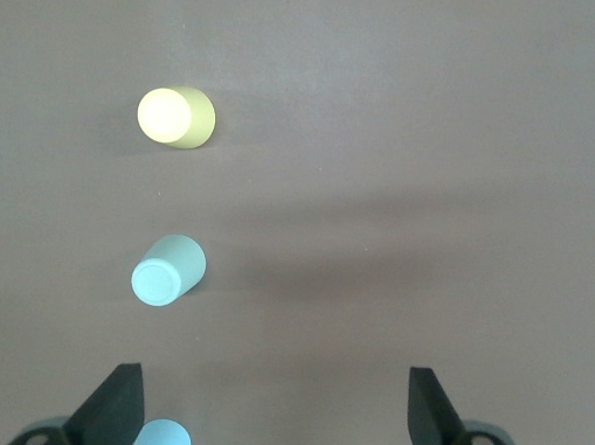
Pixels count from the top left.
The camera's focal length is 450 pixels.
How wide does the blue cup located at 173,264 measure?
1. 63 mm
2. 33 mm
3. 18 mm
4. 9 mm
1
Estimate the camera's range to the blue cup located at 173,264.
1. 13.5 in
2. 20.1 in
2
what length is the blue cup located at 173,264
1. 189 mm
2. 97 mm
2
